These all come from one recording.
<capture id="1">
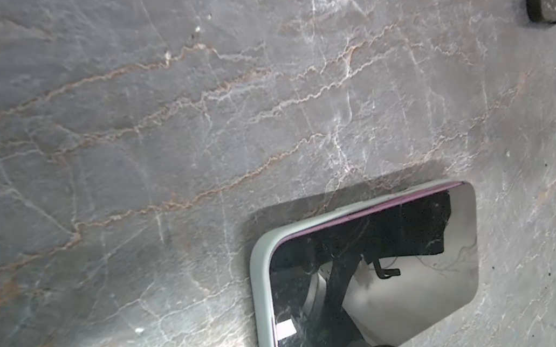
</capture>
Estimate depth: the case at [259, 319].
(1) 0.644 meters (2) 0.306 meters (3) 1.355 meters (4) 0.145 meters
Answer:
4
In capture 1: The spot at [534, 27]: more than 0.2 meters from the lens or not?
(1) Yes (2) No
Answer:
1
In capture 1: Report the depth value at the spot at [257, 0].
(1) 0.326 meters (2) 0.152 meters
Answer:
2
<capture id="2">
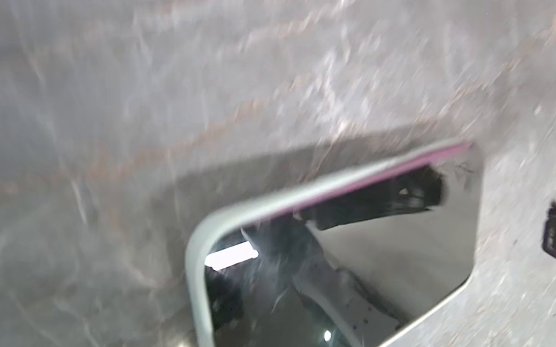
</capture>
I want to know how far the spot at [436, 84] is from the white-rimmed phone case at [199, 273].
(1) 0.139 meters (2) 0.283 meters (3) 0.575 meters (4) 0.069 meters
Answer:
1
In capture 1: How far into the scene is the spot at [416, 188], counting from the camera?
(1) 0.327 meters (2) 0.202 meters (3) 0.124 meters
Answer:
2
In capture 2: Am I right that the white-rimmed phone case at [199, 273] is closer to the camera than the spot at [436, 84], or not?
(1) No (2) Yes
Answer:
2
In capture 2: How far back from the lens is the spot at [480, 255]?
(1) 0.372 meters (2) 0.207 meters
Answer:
2
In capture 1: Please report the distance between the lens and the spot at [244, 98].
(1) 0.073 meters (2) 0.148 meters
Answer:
2
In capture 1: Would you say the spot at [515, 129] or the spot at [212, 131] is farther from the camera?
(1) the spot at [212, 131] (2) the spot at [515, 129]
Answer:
2
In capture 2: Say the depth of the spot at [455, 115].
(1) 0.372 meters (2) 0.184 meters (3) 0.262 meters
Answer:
2
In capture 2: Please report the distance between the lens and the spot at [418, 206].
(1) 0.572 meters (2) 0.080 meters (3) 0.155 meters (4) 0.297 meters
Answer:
3
